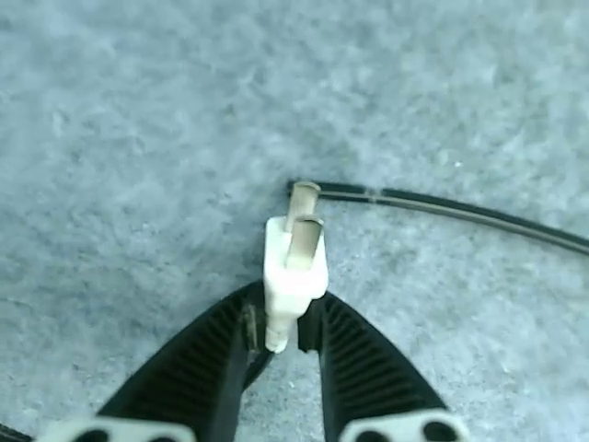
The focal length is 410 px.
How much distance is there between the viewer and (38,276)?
12.0cm

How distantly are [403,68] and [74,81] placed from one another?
0.07 metres

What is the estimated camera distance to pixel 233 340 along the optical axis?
0.10m

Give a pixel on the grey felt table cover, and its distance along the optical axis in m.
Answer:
(139, 138), 0.098 m

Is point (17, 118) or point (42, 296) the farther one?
point (42, 296)

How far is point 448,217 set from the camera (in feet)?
0.35

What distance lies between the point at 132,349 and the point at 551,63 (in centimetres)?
13.9

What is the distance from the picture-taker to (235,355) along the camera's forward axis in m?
0.10

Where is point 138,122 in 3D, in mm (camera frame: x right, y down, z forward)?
(-38, -23, 95)

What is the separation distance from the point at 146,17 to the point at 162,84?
13 mm

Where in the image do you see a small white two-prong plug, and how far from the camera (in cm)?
(293, 267), 9.6 cm

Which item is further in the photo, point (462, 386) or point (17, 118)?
point (462, 386)

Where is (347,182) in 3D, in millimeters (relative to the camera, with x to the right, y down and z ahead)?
(11, -9, 102)

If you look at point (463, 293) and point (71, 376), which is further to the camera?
point (71, 376)

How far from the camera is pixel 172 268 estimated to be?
117 mm

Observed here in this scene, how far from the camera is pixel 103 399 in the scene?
5.80 inches

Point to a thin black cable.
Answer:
[460,210]

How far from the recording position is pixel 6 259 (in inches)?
4.60

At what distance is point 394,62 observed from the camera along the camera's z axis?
88 mm

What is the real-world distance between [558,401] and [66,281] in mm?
164
